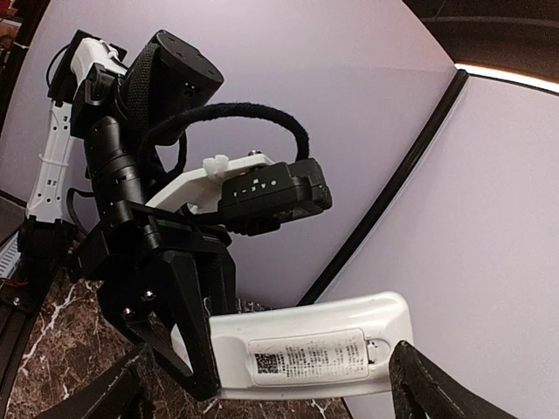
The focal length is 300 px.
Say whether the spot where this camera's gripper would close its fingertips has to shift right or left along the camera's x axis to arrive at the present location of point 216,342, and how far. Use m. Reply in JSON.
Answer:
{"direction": "left", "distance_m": 0.029}

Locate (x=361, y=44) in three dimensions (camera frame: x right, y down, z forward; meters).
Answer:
(0.222, -0.408, 0.640)

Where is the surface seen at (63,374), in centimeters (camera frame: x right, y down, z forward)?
(-32.5, 25.7, 33.9)

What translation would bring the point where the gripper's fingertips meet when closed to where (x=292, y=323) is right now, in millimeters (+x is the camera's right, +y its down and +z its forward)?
(9, 1, 40)

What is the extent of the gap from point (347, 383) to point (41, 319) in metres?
0.523

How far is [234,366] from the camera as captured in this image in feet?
0.446

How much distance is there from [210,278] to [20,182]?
2.286 ft

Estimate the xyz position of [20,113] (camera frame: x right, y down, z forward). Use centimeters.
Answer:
(-56.7, -22.0, 48.6)

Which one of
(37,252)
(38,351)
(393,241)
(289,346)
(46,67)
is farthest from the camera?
(393,241)

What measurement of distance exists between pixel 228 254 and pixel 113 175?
91 millimetres

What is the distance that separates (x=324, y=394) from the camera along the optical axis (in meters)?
0.124

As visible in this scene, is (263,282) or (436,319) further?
(263,282)

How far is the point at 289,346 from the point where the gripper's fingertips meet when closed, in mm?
36

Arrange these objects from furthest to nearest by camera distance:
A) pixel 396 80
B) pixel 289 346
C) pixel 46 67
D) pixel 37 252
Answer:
pixel 396 80
pixel 46 67
pixel 37 252
pixel 289 346

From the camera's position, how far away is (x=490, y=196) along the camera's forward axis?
57.8 cm

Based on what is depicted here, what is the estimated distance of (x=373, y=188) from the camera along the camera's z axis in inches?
33.68

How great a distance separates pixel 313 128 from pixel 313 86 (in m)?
0.104

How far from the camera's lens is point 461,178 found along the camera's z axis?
0.669 meters

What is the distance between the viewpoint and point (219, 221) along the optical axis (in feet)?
0.493

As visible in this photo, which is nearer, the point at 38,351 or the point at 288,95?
the point at 38,351

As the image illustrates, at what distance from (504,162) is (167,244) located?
761 millimetres

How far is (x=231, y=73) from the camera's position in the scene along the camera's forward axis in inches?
23.49

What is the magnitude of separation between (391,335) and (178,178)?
131mm

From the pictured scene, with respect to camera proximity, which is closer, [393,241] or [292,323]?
[292,323]

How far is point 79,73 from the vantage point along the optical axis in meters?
0.306

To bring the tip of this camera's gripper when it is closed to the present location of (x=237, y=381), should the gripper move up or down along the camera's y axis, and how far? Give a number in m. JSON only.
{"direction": "down", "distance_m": 0.035}

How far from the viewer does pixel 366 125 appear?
748 millimetres
